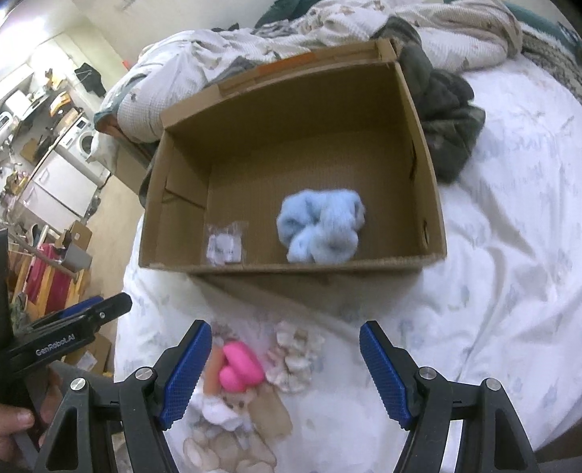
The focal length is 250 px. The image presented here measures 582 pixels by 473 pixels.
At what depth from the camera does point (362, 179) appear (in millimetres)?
262

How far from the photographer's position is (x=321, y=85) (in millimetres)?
212

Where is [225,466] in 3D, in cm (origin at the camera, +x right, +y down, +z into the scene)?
(-6.7, 23.2, 16.2)

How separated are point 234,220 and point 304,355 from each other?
18.9 cm

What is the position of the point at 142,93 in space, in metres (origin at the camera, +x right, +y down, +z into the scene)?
(-0.348, -0.355, 0.438)

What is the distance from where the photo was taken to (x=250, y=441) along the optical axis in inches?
6.81

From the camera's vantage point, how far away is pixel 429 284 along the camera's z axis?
20.2cm

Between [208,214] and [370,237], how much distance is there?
219 millimetres

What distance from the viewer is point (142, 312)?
0.307m

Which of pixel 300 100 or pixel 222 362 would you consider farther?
pixel 300 100

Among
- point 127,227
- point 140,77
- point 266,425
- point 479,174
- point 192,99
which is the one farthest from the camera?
point 127,227

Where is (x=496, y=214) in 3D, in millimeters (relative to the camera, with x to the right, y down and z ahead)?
(228, -31, 203)

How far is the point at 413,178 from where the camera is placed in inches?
8.43

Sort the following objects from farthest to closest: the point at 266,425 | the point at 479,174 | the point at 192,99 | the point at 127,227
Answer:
the point at 127,227 > the point at 192,99 > the point at 479,174 > the point at 266,425

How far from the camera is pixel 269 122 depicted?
0.898 feet

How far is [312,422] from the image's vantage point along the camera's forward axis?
171mm

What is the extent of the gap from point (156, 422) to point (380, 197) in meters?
0.260

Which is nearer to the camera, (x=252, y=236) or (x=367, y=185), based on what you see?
(x=367, y=185)

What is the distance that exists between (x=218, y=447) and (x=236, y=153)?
1.226ft

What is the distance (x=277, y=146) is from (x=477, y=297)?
29.5 cm

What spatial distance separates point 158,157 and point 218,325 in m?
0.213

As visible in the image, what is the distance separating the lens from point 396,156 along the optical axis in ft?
0.825

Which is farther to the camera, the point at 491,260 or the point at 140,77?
the point at 140,77
